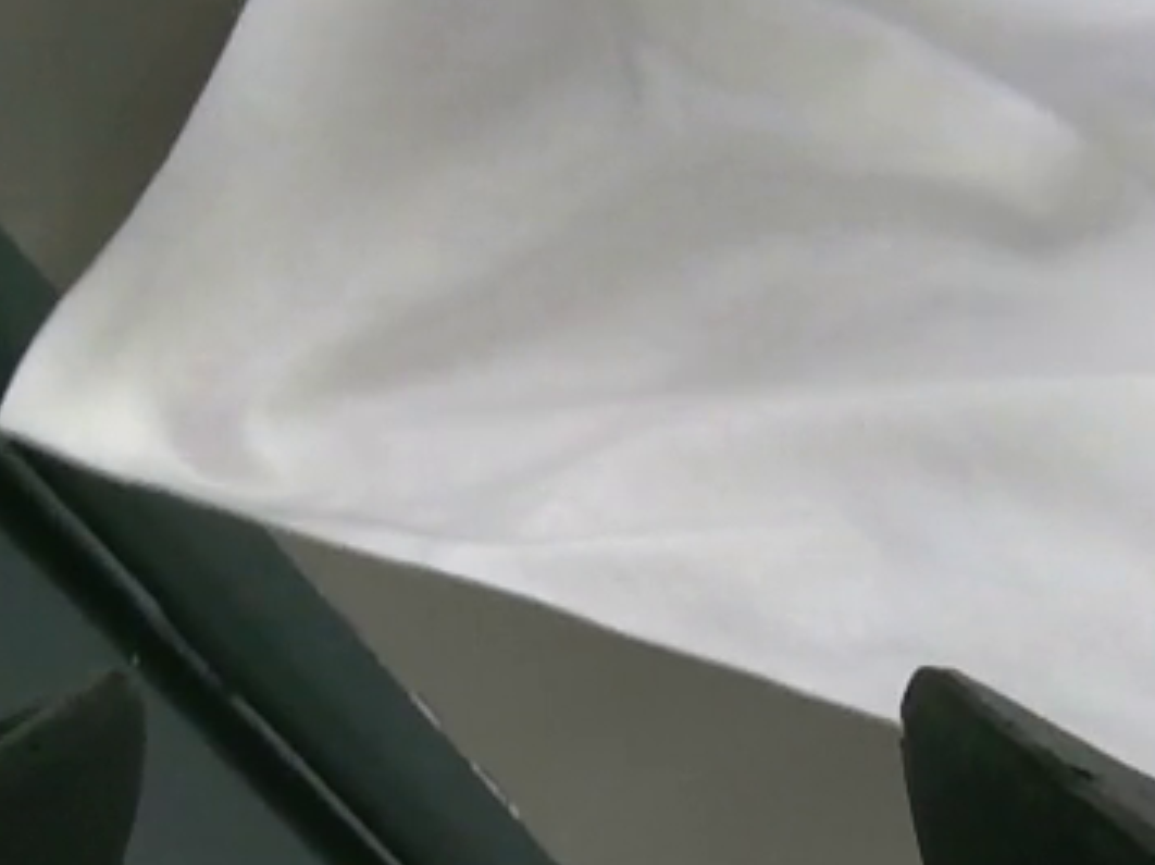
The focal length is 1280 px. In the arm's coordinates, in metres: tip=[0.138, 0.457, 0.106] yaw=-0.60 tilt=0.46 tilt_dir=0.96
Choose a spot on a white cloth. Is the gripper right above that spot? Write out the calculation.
White cloth: pixel (823, 207)
Going straight down, the gripper lands at: (521, 471)
Offset right in the image ≈ 0.045 m
Offset up in the image ≈ 0.044 m
Image right, in the arm's axes = (cos(yaw), sin(yaw)) = (cos(-0.60), sin(-0.60)) = (0.825, -0.565)
Image up, in the arm's axes = (-sin(yaw), cos(yaw)) = (0.565, 0.825)
Move = offset right × image right + offset up × image up = 0.045 × (0.825, -0.565) + 0.044 × (0.565, 0.825) = (0.062, 0.011) m
New position = tip + move = (0.138, 0.457) + (0.062, 0.011) = (0.200, 0.468) m
Length of the move = √(0.062² + 0.011²) = 0.063 m
Lined up (within 0.02 m)? 0.063 ≥ 0.02, so no
